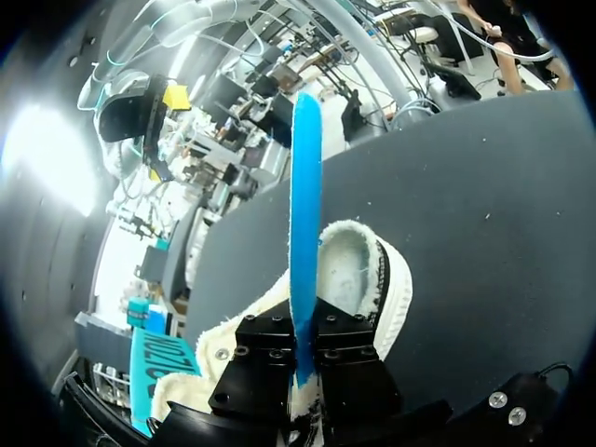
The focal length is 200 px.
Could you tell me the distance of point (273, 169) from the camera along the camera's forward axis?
1.866 metres

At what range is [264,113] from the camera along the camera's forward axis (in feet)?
5.788

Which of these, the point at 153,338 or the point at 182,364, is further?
the point at 153,338

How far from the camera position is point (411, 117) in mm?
728

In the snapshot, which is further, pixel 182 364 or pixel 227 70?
pixel 227 70

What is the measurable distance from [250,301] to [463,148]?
0.314 meters

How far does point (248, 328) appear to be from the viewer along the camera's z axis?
71 mm

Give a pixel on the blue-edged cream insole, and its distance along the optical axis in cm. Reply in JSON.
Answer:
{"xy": [303, 214], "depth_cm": 7.1}

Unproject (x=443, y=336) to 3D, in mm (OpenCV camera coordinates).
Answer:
(93, 71, 90)

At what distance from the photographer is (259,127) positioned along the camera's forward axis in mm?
1871

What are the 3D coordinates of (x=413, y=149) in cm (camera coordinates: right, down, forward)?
(11.2, -8.0, 16.5)

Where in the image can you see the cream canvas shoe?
(358,270)

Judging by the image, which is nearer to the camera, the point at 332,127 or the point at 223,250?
the point at 223,250

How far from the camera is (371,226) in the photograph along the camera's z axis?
0.171m

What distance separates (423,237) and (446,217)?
25 mm

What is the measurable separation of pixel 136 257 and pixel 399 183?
461.4cm

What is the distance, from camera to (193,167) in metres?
3.195

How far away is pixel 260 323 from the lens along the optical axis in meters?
0.075

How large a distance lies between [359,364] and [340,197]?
0.178 m
